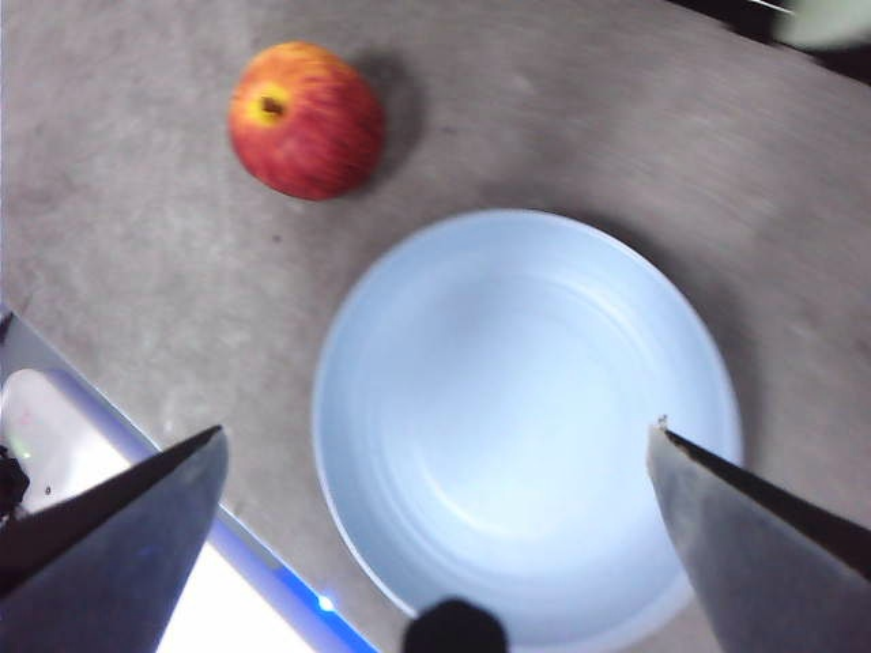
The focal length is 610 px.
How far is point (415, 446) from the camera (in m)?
0.327
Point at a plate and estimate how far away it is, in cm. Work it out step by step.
Location: (530, 426)
Edges: (460, 597), (597, 230)
Size in the image = √((597 - 460)² + (597 - 230)²) = 392 px
Actual size ≈ 18.9 cm
Distance from the camera = focal length · actual size / size in the image = 610 · 18.9 / 392 = 29.4 cm
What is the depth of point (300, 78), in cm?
28.7
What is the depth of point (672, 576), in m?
0.265
